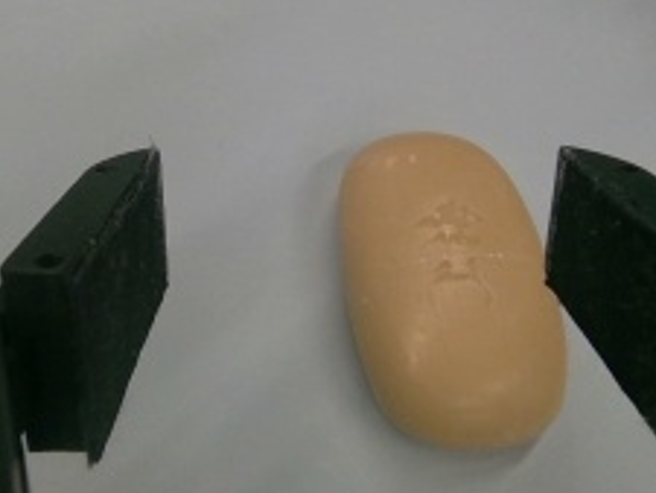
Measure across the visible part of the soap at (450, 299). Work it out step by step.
True size ≈ 8.9 cm
Endpoints: (409, 135), (488, 452)
Size in the image = √((488 - 409)² + (452 - 135)²) = 327 px
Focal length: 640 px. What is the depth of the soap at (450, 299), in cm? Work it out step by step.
Depth = focal length · true size / size in the image = 640 · 8.9 / 327 = 17.4 cm
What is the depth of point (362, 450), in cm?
16.4
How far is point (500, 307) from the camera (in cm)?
16.1
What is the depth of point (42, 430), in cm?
7.0
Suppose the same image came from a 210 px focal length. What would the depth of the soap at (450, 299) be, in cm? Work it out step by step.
Depth = focal length · true size / size in the image = 210 · 8.9 / 327 = 5.7 cm
